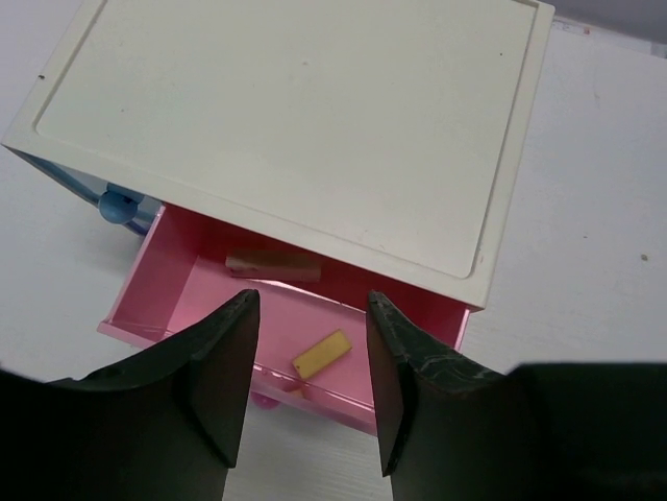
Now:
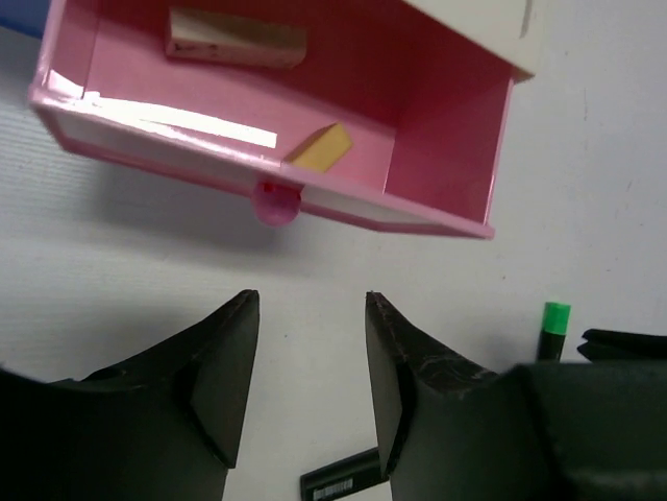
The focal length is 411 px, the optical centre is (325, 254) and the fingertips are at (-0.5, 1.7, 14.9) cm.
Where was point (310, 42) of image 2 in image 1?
[322, 268]
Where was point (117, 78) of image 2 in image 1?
[198, 293]
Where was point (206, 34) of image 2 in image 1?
[248, 263]
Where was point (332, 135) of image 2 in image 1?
[333, 339]
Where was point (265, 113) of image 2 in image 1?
[293, 315]
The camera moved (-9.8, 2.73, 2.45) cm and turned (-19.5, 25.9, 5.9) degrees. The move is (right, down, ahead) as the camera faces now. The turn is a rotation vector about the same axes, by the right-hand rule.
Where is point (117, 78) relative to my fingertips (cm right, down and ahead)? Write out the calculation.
Match in image 1: (198, 293)
Lens distortion: small
Corrected for the turn = (198, 293) rotated by (19.5, -25.9, -5.9) degrees = (-69, 168)
Parallax in x = -69 - 117 = -186 px
Pixels from centre = -69 - 325 = -394 px
Depth = (focal length * move right - pixels from centre * move ahead) / parallax = (411 * (-9.8) - (-394) * 2.45) / (-186) = (-4027.8 - (-965.3)) / (-186) = -3062.5 / (-186) = 16.5 cm
Right of the camera ≈ -8.5 cm
Down from the camera ≈ -7.1 cm
From the fingertips = (right, down, depth) - fingertips = (-8.5, -7.1, 16.5) - (-0.5, 1.7, 14.9) = (-8.0, -8.8, 1.6) cm
Is that point where the fingertips would close? no
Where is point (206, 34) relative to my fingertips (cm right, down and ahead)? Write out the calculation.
Match in image 1: (248, 263)
Lens distortion: small
Corrected for the turn = (248, 263) rotated by (19.5, -25.9, -5.9) degrees = (0, 123)
Parallax in x = 0 - 206 = -206 px
Pixels from centre = 0 - 325 = -325 px
Depth = (focal length * move right - pixels from centre * move ahead) / parallax = (411 * (-9.8) - (-325) * 2.45) / (-206) = (-4027.8 - (-796.25)) / (-206) = -3231.55 / (-206) = 15.7 cm
Right of the camera = (x - centre x) * depth / focal length = (206 - 325) * 15.7 / 411 = -4.5 cm
Down from the camera = (y - centre y) * depth / focal length = (34 - 254) * 15.7 / 411 = -8.4 cm
From the fingertips = (right, down, depth) - fingertips = (-4.5, -8.4, 15.7) - (-0.5, 1.7, 14.9) = (-4.0, -10.1, 0.8) cm
Is that point where the fingertips would close? no
